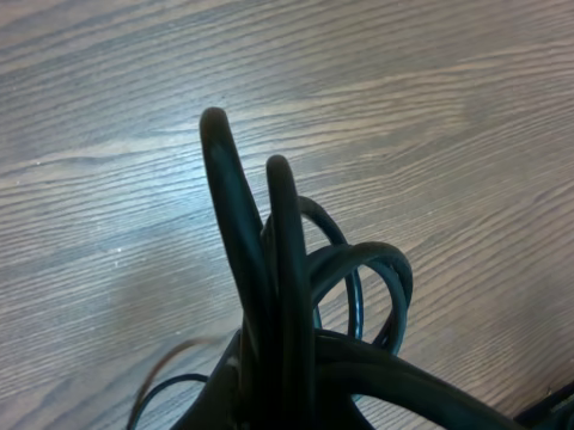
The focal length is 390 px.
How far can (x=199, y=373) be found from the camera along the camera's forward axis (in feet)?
1.02

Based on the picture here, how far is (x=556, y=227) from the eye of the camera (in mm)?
429

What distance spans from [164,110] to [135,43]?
0.06 meters

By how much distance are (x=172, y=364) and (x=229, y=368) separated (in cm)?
26.0

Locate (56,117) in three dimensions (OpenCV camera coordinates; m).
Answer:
(-0.177, -0.075, 0.295)

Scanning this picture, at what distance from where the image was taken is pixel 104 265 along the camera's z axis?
0.972 feet

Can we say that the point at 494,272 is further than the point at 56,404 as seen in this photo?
Yes

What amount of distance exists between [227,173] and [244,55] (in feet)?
0.98

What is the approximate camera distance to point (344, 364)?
0.08 m

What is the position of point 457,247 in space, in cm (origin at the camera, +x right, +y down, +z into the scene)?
(17.1, 3.3, 39.0)

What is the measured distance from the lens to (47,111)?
29.4 centimetres

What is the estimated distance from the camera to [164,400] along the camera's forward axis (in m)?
0.30

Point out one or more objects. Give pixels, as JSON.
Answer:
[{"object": "cables", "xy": [284, 288]}]

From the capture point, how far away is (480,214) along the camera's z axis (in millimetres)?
401

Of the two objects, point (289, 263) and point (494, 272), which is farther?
point (494, 272)

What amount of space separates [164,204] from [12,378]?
16.3 centimetres

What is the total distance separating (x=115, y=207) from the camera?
0.991ft

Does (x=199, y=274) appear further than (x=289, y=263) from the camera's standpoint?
Yes
